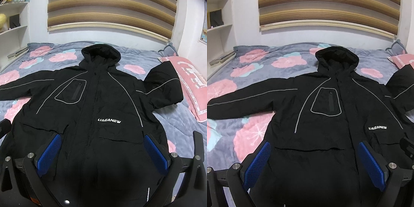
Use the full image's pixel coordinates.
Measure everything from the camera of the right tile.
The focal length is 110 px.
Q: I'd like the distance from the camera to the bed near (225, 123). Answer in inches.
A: 13.5 inches.
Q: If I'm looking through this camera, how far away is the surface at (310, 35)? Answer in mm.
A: 923 millimeters.
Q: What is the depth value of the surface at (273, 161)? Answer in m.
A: 0.233 meters.
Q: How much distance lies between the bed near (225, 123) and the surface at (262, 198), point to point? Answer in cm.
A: 31.2 centimeters.
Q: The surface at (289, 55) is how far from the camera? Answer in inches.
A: 32.4 inches.
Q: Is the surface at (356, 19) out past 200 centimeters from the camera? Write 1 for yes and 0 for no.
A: 0
